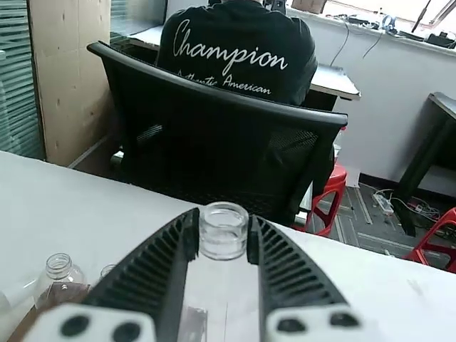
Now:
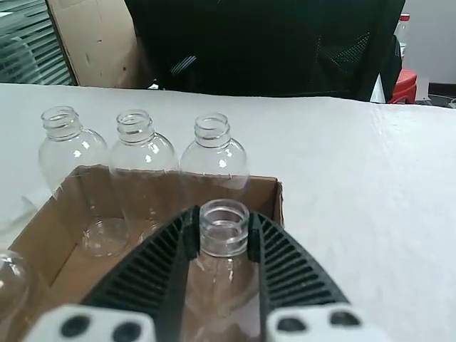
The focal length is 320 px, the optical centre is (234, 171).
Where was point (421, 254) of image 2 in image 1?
out of view
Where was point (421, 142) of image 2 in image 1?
hidden
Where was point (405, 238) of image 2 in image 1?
out of view
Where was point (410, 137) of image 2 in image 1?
hidden
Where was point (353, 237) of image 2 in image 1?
out of view
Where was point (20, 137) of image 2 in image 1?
out of view
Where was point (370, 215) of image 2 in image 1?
out of view
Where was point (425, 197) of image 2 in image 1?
out of view
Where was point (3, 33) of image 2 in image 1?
out of view
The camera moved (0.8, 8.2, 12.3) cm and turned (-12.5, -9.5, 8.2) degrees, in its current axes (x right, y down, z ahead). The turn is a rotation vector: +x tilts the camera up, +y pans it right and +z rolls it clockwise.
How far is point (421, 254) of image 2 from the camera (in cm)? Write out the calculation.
In image 1: out of view, so can't triangulate
Depth ≈ 21.9 cm
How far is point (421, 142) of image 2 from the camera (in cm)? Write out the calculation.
In image 1: hidden, so can't triangulate
Depth ≈ 30.0 cm
